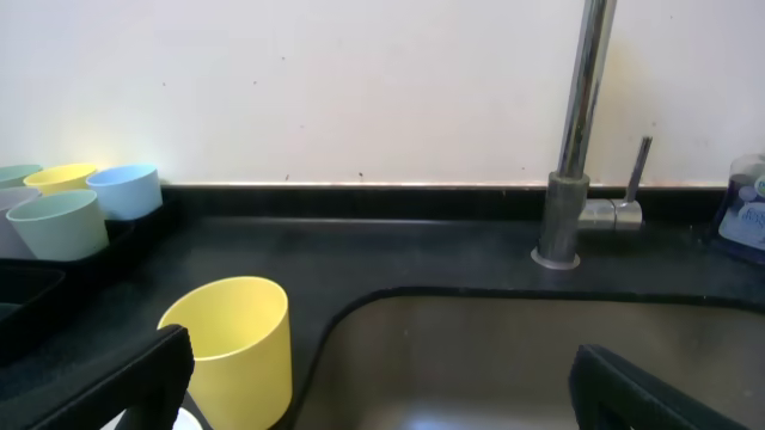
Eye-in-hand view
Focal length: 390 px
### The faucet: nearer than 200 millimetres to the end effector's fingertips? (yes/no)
No.

